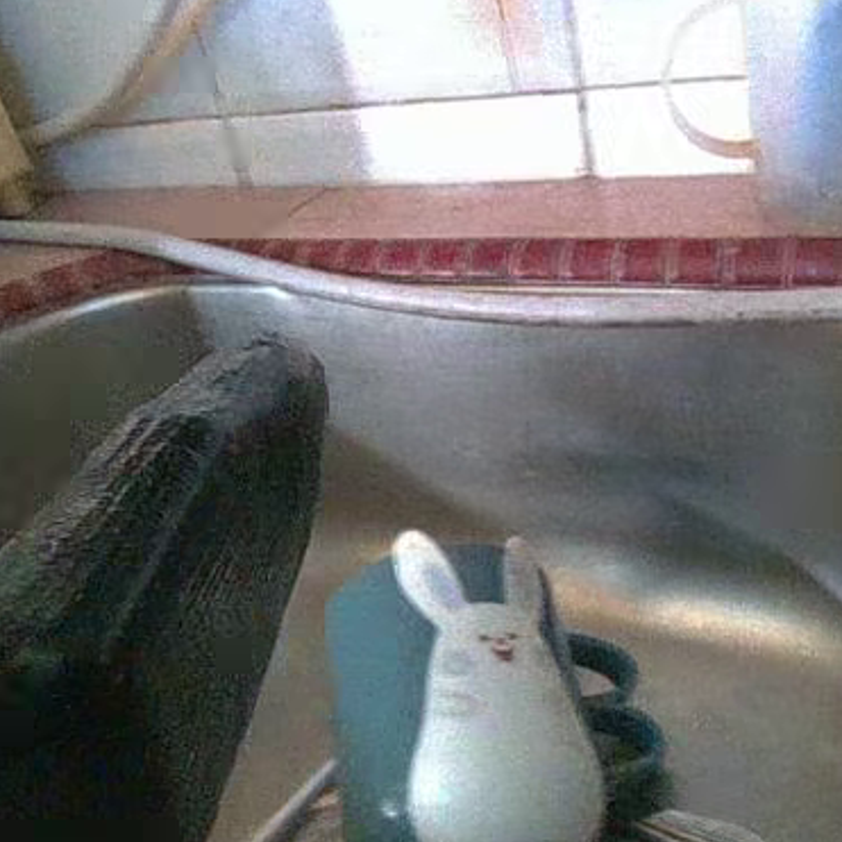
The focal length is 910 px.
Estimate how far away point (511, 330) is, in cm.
32.1
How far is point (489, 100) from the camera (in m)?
0.384
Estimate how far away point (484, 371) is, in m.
0.336
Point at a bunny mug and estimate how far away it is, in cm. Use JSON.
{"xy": [457, 738], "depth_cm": 24.7}
